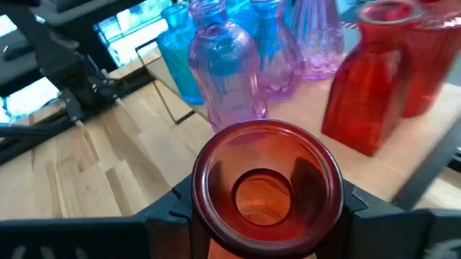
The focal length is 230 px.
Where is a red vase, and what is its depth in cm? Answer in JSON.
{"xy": [365, 105], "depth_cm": 17.7}
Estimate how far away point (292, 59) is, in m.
0.238
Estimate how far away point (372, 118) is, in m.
0.179
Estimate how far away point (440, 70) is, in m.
0.183
